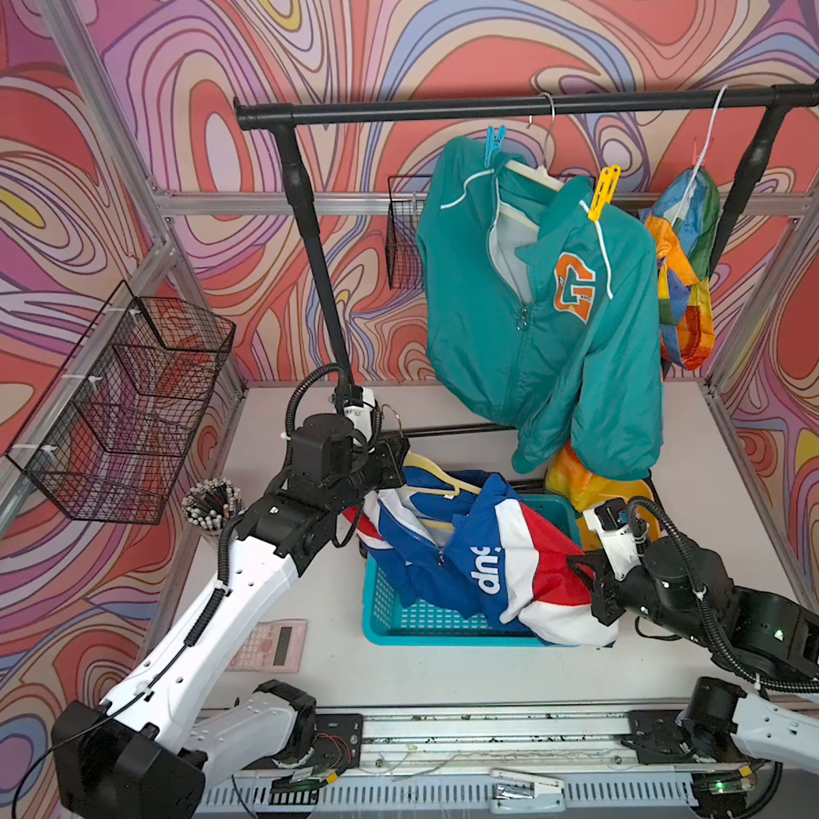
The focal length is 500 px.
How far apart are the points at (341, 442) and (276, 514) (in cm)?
10.2
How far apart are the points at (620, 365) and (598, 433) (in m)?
0.109
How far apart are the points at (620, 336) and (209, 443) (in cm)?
95.5
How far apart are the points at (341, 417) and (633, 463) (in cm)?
43.5
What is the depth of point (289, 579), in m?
0.509
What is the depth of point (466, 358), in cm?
82.1
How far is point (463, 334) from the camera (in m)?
0.794
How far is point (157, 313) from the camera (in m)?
0.947
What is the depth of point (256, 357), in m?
1.205
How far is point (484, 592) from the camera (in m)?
0.778
